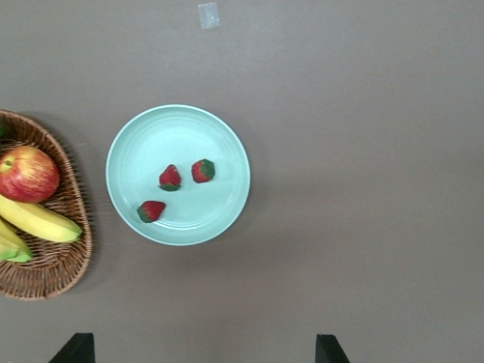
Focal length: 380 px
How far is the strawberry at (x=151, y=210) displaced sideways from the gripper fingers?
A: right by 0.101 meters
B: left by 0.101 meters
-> B
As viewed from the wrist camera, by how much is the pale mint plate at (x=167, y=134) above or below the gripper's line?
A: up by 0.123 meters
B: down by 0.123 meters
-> A
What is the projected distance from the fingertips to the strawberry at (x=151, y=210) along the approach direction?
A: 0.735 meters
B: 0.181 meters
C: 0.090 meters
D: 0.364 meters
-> D
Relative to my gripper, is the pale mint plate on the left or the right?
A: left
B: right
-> A
